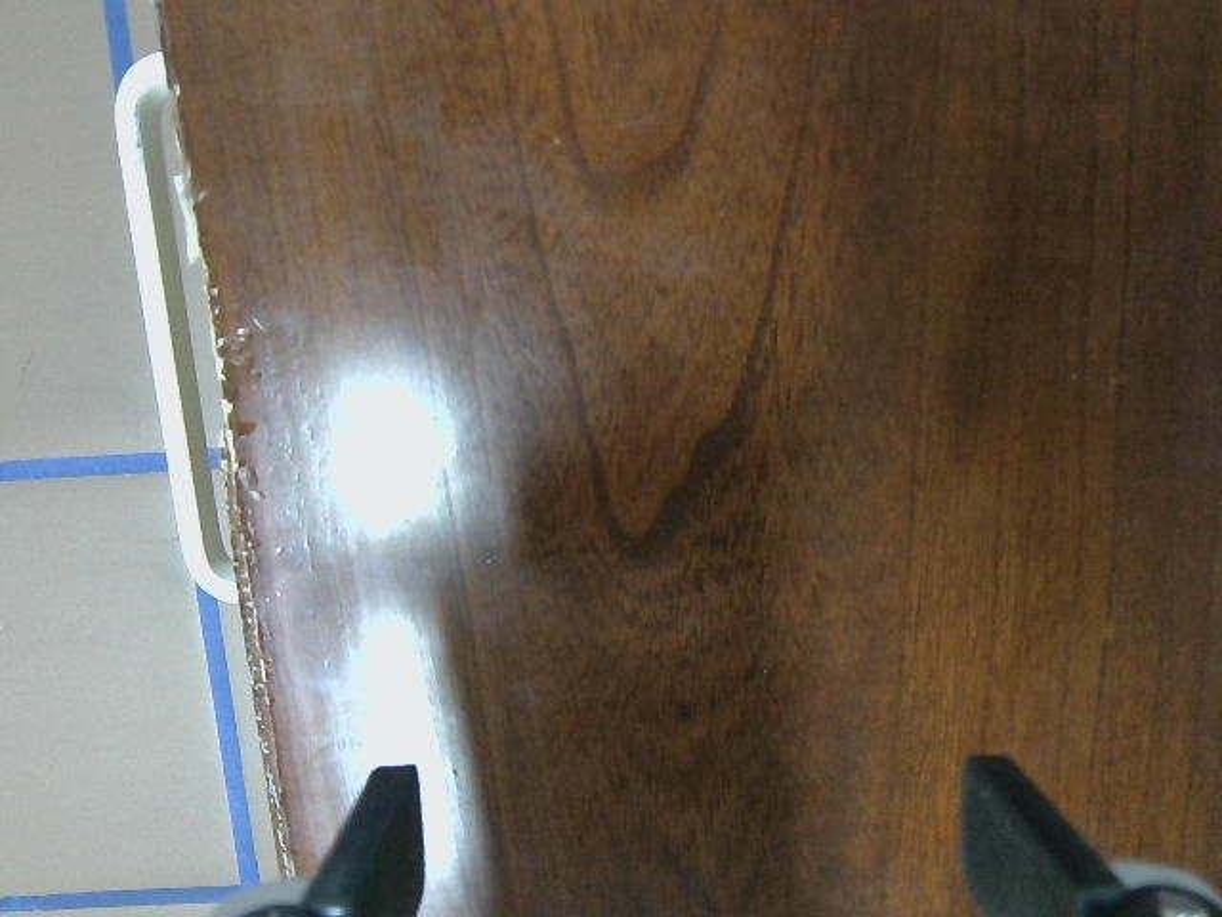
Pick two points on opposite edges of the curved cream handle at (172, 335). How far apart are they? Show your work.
Physical size ≈ 16.0 cm
Endpoints: (137, 62), (206, 590)
Size in the image = sqrt((206 - 137)^2 + (590 - 62)^2) = 532 px
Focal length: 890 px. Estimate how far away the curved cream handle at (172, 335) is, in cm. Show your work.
Depth = focal length * physical size / size in the image = 890 * 16.0 / 532 = 26.8 cm
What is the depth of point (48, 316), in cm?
42.3
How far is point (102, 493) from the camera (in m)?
0.439
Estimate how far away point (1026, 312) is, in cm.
21.6
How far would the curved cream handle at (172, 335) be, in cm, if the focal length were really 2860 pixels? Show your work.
Depth = focal length * physical size / size in the image = 2860 * 16.0 / 532 = 86.0 cm
